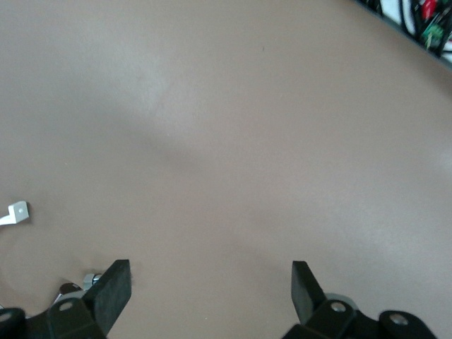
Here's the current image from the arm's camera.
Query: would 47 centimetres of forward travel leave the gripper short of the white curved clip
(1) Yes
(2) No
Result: 2
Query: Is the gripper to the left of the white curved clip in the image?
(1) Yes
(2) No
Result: 2
